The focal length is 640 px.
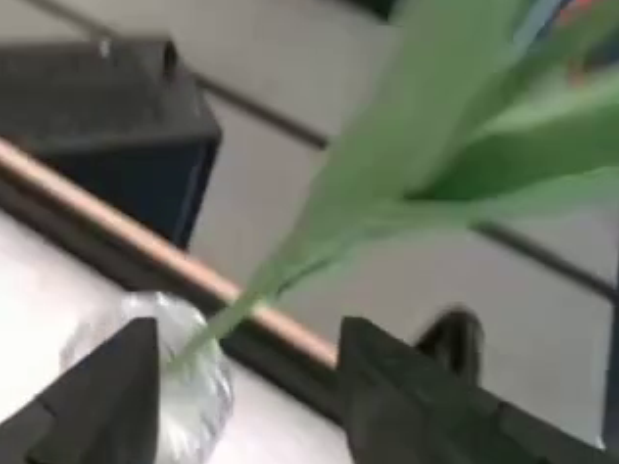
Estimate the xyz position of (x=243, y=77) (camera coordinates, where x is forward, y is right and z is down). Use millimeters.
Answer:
(1996, -213, -488)

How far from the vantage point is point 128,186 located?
865mm

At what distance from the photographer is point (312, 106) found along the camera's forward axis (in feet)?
6.613

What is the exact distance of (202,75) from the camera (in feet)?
6.337

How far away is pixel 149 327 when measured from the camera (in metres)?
0.094

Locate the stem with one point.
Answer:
(343, 237)

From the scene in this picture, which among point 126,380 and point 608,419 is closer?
point 126,380

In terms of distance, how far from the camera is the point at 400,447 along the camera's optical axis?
83 mm

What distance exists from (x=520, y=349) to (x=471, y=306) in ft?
0.468

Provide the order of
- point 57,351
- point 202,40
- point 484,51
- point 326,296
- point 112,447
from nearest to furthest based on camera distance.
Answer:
point 112,447 < point 484,51 < point 57,351 < point 326,296 < point 202,40

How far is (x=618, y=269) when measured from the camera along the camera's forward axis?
1923 mm

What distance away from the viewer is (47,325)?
0.315 meters

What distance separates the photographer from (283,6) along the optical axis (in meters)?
2.385

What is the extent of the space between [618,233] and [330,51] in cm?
106.7

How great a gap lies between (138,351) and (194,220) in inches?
37.47

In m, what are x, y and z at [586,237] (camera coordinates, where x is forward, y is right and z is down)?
(1.974, 0.775, 0.018)

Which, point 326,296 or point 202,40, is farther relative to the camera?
point 202,40

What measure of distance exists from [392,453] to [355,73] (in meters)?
2.226
